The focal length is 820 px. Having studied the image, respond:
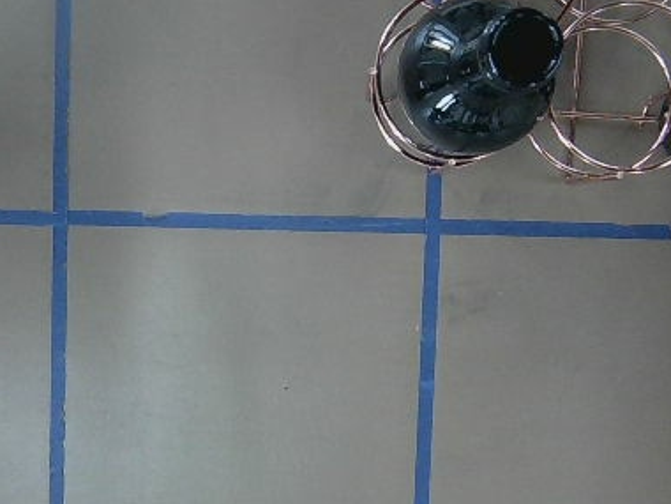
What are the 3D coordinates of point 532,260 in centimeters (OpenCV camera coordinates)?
(12.7, 0.6, 52.8)

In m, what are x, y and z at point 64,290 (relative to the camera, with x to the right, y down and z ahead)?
(-0.179, 0.026, 0.538)

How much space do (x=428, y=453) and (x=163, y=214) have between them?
234 millimetres

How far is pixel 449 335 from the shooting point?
1.743ft

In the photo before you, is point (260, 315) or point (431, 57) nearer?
point (431, 57)

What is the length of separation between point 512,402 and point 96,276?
0.28 m

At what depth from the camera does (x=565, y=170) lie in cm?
49.6

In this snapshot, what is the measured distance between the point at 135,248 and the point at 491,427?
0.857ft

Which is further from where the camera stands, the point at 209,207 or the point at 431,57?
the point at 209,207

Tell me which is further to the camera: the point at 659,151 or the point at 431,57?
the point at 659,151

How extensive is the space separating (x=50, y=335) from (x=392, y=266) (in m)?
0.23

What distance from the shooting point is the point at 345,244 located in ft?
1.74

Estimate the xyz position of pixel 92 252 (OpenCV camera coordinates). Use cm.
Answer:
(-15.9, 0.0, 53.6)

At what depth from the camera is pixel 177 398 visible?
1.765ft

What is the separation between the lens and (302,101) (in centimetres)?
52.8

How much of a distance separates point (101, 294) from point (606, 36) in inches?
14.40

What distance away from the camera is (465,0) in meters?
0.37

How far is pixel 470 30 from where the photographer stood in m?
0.35

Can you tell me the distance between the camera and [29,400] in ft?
1.77

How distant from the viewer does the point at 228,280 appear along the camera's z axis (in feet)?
1.75

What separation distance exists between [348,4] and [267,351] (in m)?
0.23
